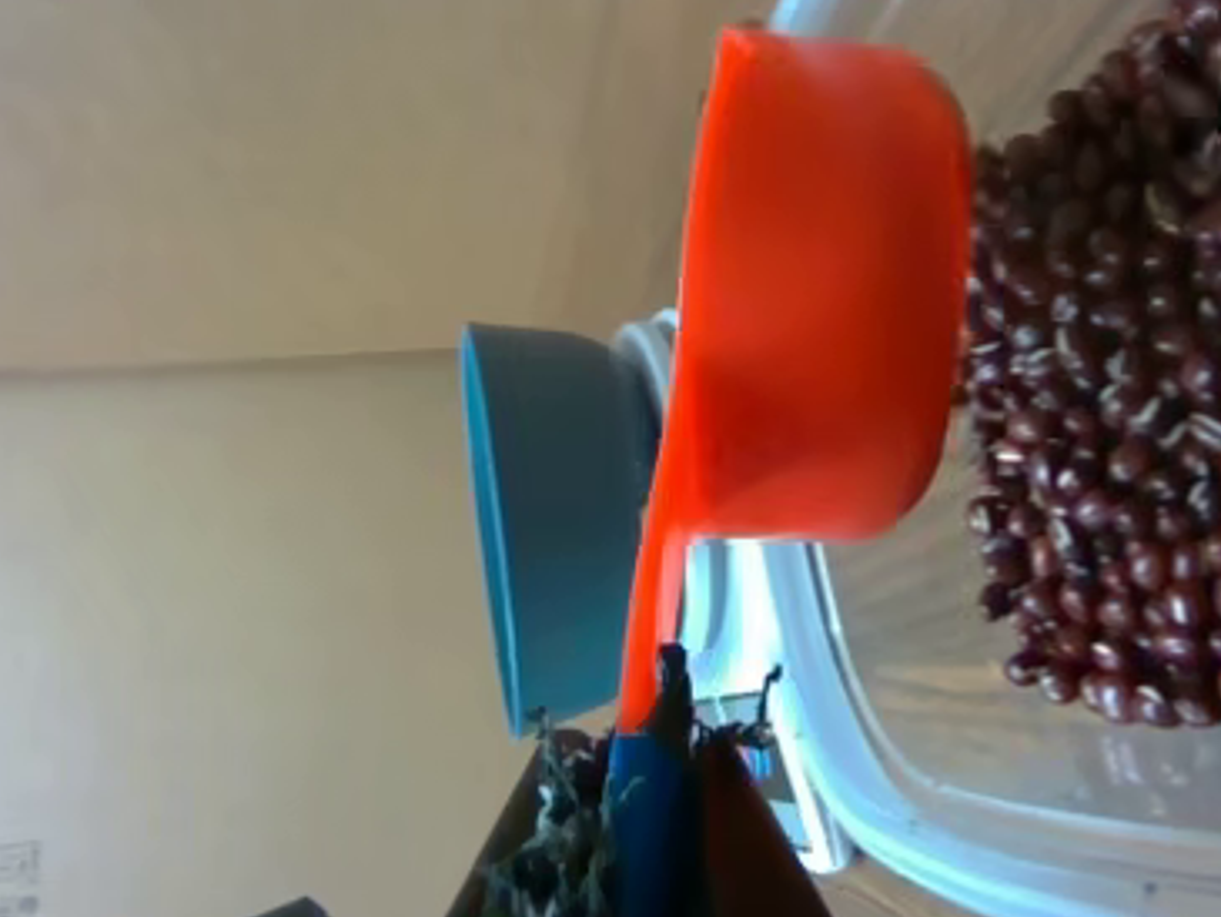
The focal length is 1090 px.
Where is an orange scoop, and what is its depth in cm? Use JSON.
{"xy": [811, 225], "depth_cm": 10.7}
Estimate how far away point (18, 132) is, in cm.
66.7
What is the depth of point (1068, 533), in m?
0.169
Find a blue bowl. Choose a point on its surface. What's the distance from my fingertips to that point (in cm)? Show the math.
Where the fingertips would meet: pixel (671, 792), depth: about 9.5 cm
Blue bowl: pixel (560, 403), depth: about 38.3 cm
Forward = object depth - fingertip depth = 38.3 - 9.5 = 28.8 cm
Right of the fingertips: about -4.0 cm
Down from the fingertips: about -3.1 cm
Total distance = sqrt(forward^2 + right^2 + down^2) = sqrt(28.8^2 + (-4.0)^2 + (-3.1)^2) = 29.2 cm
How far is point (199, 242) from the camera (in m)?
0.860
